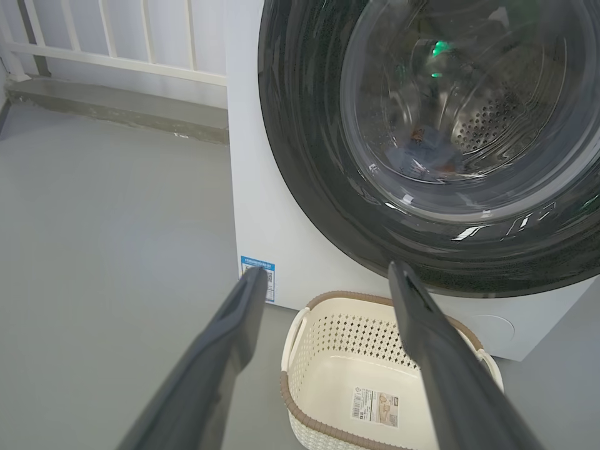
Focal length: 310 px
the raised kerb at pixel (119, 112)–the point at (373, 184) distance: 48.7 inches
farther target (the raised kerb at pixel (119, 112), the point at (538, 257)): the raised kerb at pixel (119, 112)
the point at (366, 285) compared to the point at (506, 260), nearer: the point at (506, 260)
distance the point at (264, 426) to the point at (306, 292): 8.6 inches
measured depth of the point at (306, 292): 23.0 inches
